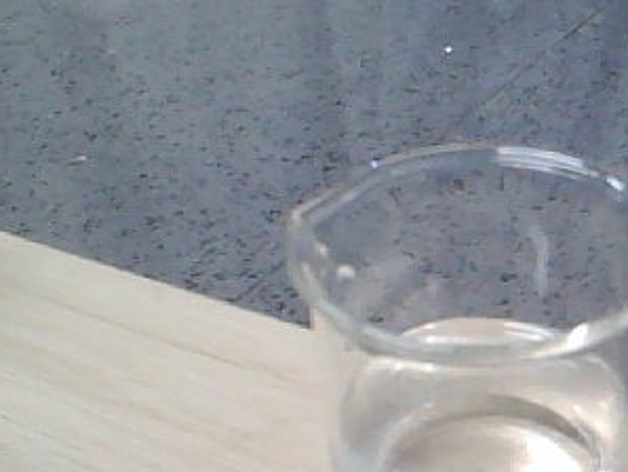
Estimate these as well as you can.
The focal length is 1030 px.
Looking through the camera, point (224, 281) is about 0.27 m away.
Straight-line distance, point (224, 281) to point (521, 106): 0.14 m.
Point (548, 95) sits 0.36 m from the camera.
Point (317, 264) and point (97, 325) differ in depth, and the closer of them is point (317, 264).
